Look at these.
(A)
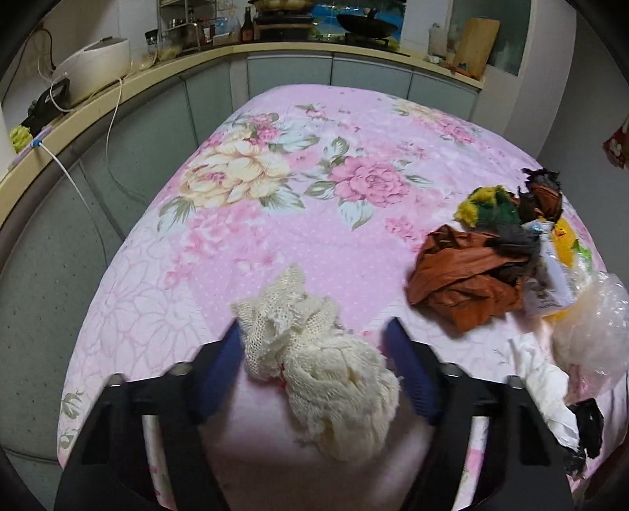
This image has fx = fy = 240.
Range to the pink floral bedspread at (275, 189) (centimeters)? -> 19.2 cm
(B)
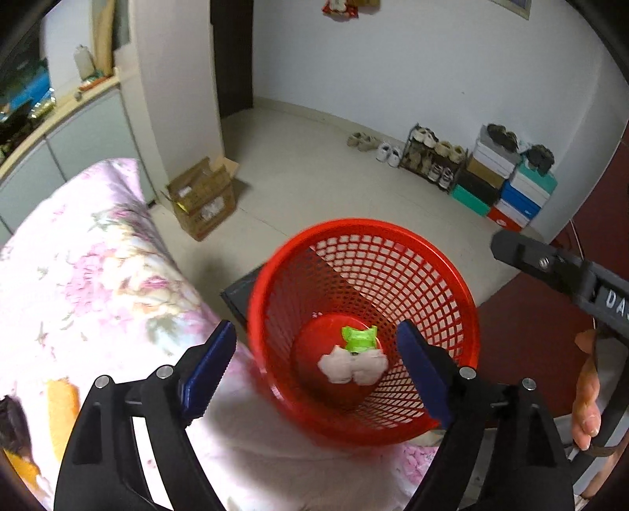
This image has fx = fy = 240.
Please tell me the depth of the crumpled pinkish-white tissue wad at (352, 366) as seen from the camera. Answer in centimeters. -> 28.9 cm
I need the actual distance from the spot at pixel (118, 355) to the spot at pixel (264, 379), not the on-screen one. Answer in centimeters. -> 11.1 cm
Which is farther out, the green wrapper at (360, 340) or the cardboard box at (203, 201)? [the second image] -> the cardboard box
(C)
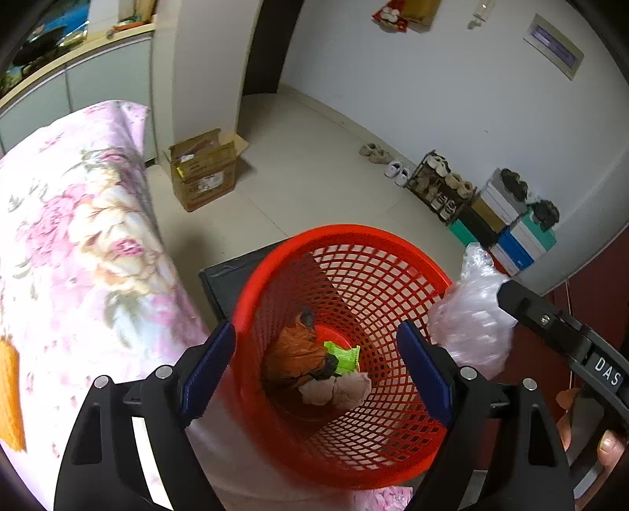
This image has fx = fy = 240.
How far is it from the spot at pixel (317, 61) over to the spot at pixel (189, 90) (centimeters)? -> 144.6 cm
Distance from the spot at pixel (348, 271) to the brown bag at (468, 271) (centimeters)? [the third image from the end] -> 7.1 cm
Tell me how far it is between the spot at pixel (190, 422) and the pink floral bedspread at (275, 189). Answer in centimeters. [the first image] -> 17.7 cm
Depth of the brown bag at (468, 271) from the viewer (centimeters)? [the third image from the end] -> 10.5 cm
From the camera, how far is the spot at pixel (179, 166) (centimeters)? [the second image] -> 87.5 cm
